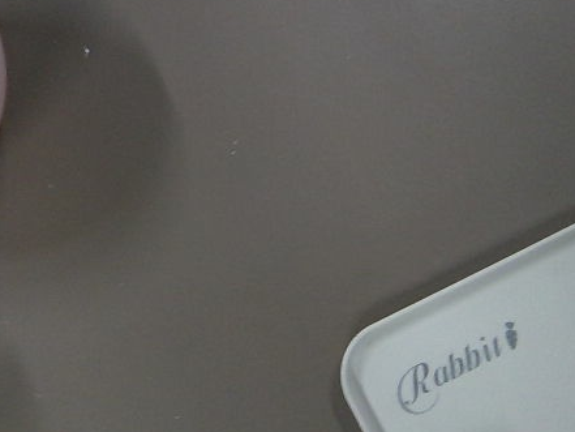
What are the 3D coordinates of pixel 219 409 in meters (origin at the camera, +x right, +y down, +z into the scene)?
(-0.043, 0.123, 0.382)

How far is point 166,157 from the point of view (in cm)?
40.7

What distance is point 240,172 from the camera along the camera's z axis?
0.407 metres

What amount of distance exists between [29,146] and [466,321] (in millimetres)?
313

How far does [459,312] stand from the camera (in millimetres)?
394

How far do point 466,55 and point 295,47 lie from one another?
0.116 metres

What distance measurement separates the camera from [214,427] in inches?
14.98

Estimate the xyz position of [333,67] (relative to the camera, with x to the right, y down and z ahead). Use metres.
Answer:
(0.031, -0.102, 0.420)

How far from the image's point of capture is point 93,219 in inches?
15.73

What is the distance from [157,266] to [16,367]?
112 mm

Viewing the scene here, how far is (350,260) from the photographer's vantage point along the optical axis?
0.400 m

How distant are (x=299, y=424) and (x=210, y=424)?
0.056m

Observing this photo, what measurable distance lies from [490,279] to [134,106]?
0.263 metres

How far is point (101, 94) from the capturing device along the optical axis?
41.3 centimetres

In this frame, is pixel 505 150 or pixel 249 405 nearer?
pixel 249 405

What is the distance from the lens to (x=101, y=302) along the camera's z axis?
391 millimetres

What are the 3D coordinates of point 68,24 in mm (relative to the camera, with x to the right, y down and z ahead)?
(-155, -136, 421)

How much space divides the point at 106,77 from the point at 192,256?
0.139 m

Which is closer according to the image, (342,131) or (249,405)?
(249,405)

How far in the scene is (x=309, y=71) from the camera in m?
0.419
